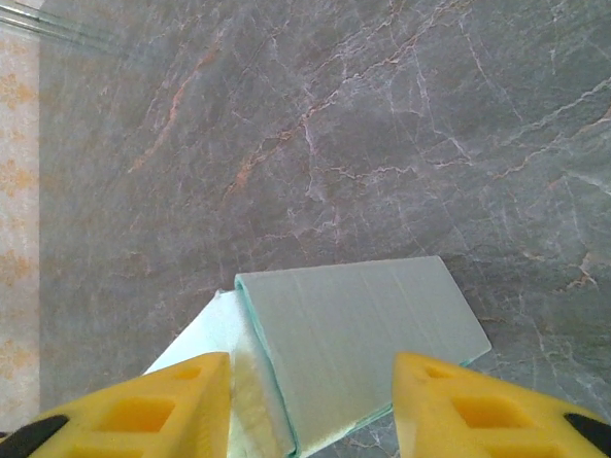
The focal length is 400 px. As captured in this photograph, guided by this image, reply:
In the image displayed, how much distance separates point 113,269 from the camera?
0.418m

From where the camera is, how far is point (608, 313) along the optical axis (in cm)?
12.5

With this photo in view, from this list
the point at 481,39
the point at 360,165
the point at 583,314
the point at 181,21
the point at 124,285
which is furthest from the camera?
the point at 124,285

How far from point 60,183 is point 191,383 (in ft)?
1.934

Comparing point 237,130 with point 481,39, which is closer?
point 481,39

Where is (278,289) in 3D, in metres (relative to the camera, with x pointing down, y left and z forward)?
(0.015, 0.007, 0.102)

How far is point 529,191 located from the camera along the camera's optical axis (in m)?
0.141

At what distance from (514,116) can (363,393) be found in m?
0.112

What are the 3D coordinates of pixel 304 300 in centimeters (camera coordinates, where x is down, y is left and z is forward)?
(1.8, 0.0, 10.4)

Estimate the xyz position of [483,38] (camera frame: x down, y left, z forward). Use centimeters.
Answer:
(-7.4, -6.9, 15.2)

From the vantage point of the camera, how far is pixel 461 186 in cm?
15.9

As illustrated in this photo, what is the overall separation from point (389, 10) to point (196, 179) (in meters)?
0.182

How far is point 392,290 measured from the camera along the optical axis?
0.128 meters

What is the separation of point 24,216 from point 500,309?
73.7 centimetres

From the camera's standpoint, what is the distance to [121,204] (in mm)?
405

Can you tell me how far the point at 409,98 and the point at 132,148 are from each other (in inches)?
11.83

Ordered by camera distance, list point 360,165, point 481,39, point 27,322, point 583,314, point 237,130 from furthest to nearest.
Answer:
point 27,322 > point 237,130 > point 360,165 > point 481,39 > point 583,314

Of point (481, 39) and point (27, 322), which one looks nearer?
point (481, 39)

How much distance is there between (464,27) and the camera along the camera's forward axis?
0.157 meters

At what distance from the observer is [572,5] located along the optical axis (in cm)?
13.1

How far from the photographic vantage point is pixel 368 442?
0.192 meters

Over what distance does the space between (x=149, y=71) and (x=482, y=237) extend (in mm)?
327
